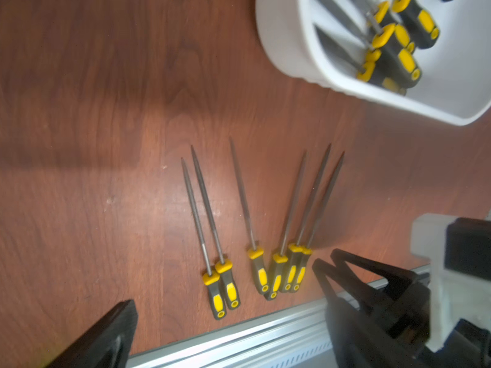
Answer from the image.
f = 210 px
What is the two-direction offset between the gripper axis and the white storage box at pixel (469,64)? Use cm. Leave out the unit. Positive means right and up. +23.3, +9.9
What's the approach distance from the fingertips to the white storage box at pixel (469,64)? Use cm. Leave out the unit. 17.1
